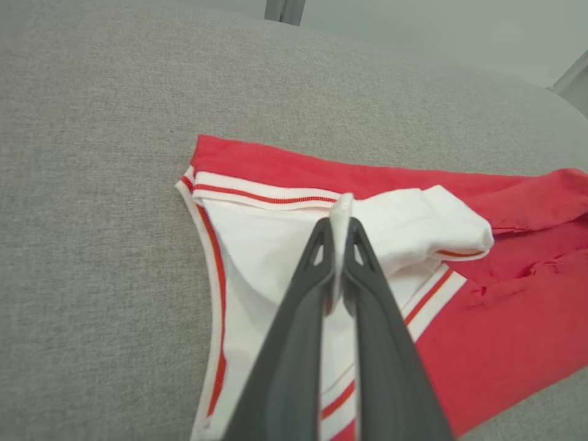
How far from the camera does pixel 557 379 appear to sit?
0.577 ft

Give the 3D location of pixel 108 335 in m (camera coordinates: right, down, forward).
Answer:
(-0.080, 0.050, 0.137)

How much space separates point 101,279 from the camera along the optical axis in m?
0.147

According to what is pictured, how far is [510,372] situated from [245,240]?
17.6 cm

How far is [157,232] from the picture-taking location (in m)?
0.163

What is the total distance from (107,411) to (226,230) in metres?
0.087

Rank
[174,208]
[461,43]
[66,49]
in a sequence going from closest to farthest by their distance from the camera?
[174,208] < [66,49] < [461,43]

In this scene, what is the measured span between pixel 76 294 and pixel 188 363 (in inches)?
2.30

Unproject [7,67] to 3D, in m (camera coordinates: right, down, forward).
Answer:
(-0.186, -0.099, 0.199)

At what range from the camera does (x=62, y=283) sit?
14.2 cm

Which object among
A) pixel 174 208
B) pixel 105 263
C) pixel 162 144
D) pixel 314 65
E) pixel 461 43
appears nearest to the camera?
pixel 105 263

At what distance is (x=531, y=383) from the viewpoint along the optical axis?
0.167 meters

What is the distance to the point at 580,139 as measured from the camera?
1.275 feet

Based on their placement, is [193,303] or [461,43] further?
[461,43]

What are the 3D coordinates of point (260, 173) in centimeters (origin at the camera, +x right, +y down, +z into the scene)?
(-1.9, -2.8, 17.5)

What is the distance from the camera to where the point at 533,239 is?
8.73 inches

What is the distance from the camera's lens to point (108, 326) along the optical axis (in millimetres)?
139

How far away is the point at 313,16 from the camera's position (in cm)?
61.4

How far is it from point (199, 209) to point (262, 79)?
0.140m

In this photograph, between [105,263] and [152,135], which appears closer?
[105,263]

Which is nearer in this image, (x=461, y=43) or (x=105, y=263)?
(x=105, y=263)

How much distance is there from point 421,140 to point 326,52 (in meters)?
0.146

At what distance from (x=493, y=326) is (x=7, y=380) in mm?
245
